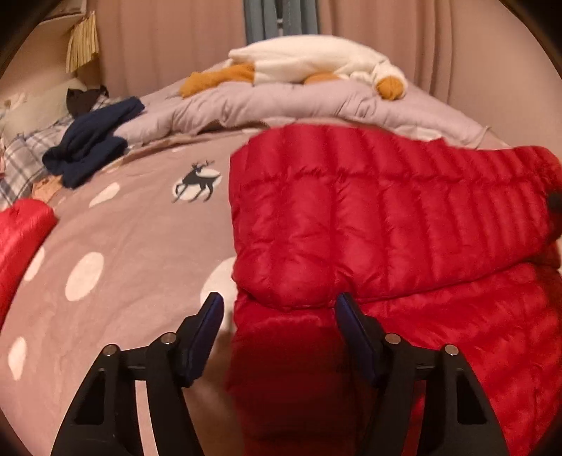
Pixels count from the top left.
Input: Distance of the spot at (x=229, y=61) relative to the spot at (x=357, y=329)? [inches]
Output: 28.1 inches
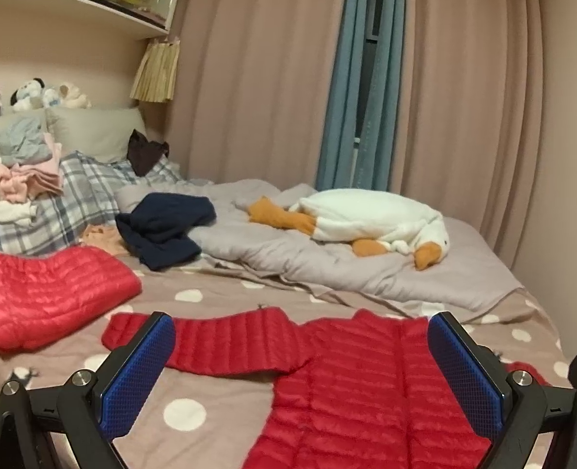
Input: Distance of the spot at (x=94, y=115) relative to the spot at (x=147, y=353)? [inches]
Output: 63.6 inches
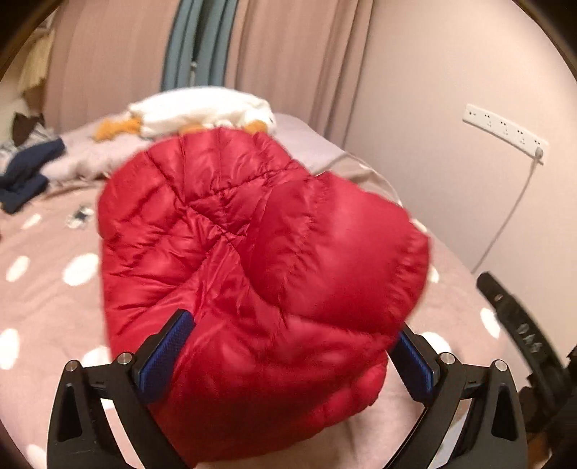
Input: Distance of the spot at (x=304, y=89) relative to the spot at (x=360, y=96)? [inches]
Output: 16.7 inches
